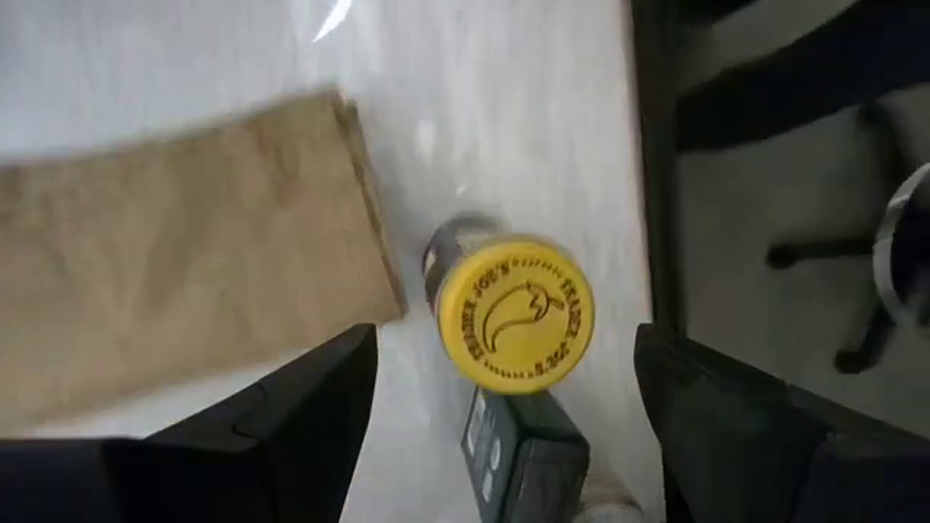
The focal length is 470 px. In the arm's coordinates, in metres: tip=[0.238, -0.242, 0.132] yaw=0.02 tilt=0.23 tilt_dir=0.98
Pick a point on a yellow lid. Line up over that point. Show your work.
Yellow lid: pixel (518, 315)
Going straight down, the gripper lands at: (483, 304)
Gap right in the picture ≈ 0.012 m
Gap up in the picture ≈ -0.004 m
Picture right, in the arm's axes = (cos(yaw), sin(yaw)) = (cos(0.02), sin(0.02)) = (1.000, 0.020)
Picture up, in the arm's axes = (-sin(yaw), cos(yaw)) = (-0.020, 1.000)
Move = gap right × picture right + gap up × picture up = 0.012 × (1.000, 0.020) + (-0.004) × (-0.020, 1.000) = (0.012, -0.004) m
Target = tip + move = (0.238, -0.242) + (0.012, -0.004) = (0.250, -0.246) m
Length of the move = √(0.012² + (-0.004)²) = 0.013 m
Lined up to begin with (within 0.02 m)? 0.013 < 0.02, so yes
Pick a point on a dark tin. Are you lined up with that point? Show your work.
Dark tin: pixel (526, 453)
Going straight down, the gripper lands at: (483, 304)
Gap right in the picture ≈ 0.023 m
Gap up in the picture ≈ -0.068 m
Picture right, in the arm's axes = (cos(yaw), sin(yaw)) = (cos(0.02), sin(0.02)) = (1.000, 0.020)
Picture up, in the arm's axes = (-sin(yaw), cos(yaw)) = (-0.020, 1.000)
Move = gap right × picture right + gap up × picture up = 0.023 × (1.000, 0.020) + (-0.068) × (-0.020, 1.000) = (0.024, -0.068) m
Target = tip + move = (0.238, -0.242) + (0.024, -0.068) = (0.262, -0.310) m
Length of the move = √(0.024² + (-0.068)²) = 0.072 m
Lined up (within 0.02 m)? 0.072 ≥ 0.02, so no
